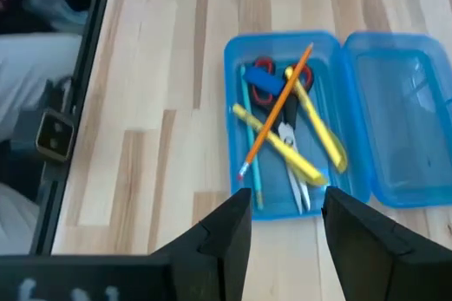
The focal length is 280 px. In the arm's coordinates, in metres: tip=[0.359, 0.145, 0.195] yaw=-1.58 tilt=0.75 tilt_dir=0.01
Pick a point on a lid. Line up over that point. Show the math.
Lid: at (415, 124)
Going straight down, the gripper lands at: (276, 242)
Error right in the picture ≈ 0.174 m
Error up in the picture ≈ 0.139 m
Picture right, in the arm's axes = (cos(yaw), sin(yaw)) = (cos(-1.58), sin(-1.58)) = (-0.009, -1.000)
Picture up, in the arm's axes = (-sin(yaw), cos(yaw)) = (1.000, -0.009)
Move = error right × picture right + error up × picture up = 0.174 × (-0.009, -1.000) + 0.139 × (1.000, -0.009) = (0.137, -0.175) m
Target = tip + move = (0.359, 0.145) + (0.137, -0.175) = (0.496, -0.030) m
Length of the move = √(0.137² + (-0.175)²) = 0.222 m
Lined up to begin with (within 0.02 m)? 0.222 ≥ 0.02, so no
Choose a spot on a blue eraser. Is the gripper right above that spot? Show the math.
Blue eraser: at (260, 79)
Going straight down, the gripper lands at: (276, 242)
Error right in the picture ≈ -0.016 m
Error up in the picture ≈ 0.186 m
Picture right, in the arm's axes = (cos(yaw), sin(yaw)) = (cos(-1.58), sin(-1.58)) = (-0.009, -1.000)
Picture up, in the arm's axes = (-sin(yaw), cos(yaw)) = (1.000, -0.009)
Move = error right × picture right + error up × picture up = -0.016 × (-0.009, -1.000) + 0.186 × (1.000, -0.009) = (0.186, 0.014) m
Target = tip + move = (0.359, 0.145) + (0.186, 0.014) = (0.545, 0.159) m
Length of the move = √(0.186² + 0.014²) = 0.187 m
Lined up (within 0.02 m)? 0.187 ≥ 0.02, so no
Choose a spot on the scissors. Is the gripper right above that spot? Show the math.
Scissors: at (279, 124)
Going straight down, the gripper lands at: (276, 242)
Error right in the picture ≈ 0.006 m
Error up in the picture ≈ 0.131 m
Picture right, in the arm's axes = (cos(yaw), sin(yaw)) = (cos(-1.58), sin(-1.58)) = (-0.009, -1.000)
Picture up, in the arm's axes = (-sin(yaw), cos(yaw)) = (1.000, -0.009)
Move = error right × picture right + error up × picture up = 0.006 × (-0.009, -1.000) + 0.131 × (1.000, -0.009) = (0.131, -0.007) m
Target = tip + move = (0.359, 0.145) + (0.131, -0.007) = (0.490, 0.138) m
Length of the move = √(0.131² + (-0.007)²) = 0.131 m
Lined up (within 0.02 m)? 0.131 ≥ 0.02, so no
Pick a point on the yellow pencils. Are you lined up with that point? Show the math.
Yellow pencils: at (324, 132)
Going straight down, the gripper lands at: (276, 242)
Error right in the picture ≈ 0.057 m
Error up in the picture ≈ 0.120 m
Picture right, in the arm's axes = (cos(yaw), sin(yaw)) = (cos(-1.58), sin(-1.58)) = (-0.009, -1.000)
Picture up, in the arm's axes = (-sin(yaw), cos(yaw)) = (1.000, -0.009)
Move = error right × picture right + error up × picture up = 0.057 × (-0.009, -1.000) + 0.120 × (1.000, -0.009) = (0.119, -0.058) m
Target = tip + move = (0.359, 0.145) + (0.119, -0.058) = (0.478, 0.087) m
Length of the move = √(0.119² + (-0.058)²) = 0.132 m
Lined up (within 0.02 m)? 0.132 ≥ 0.02, so no
